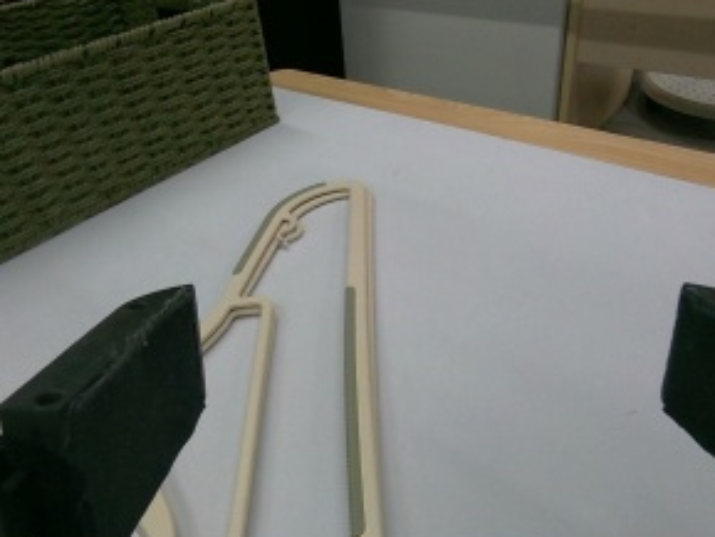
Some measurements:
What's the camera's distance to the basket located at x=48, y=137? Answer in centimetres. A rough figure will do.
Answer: 40 centimetres
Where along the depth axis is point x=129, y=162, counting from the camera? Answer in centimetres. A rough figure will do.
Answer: 45 centimetres
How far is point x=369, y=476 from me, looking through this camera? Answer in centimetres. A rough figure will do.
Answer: 23 centimetres
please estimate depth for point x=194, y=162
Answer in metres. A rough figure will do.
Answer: 0.49 metres
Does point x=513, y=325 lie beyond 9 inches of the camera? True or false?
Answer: True
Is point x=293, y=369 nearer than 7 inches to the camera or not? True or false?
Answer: False
